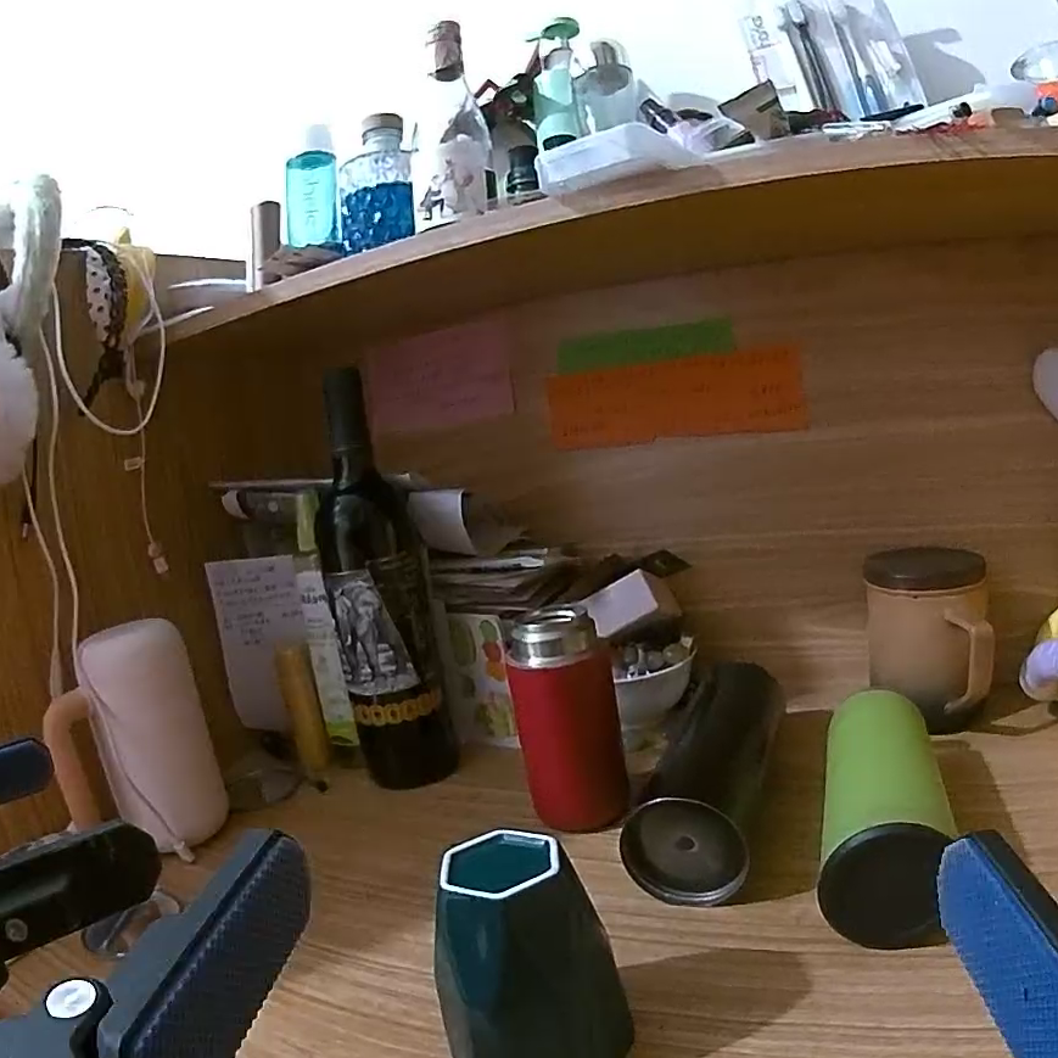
Input: If the image is turned a quarter turn clockwise, does the dark wine bottle near 367,542 end up higher or lower than the red flask near 557,658?
Output: Higher
Input: Looking at the front of a transparency of this image, is the red flask near 557,658 on the right or left of the dark wine bottle near 367,542?
Output: Right
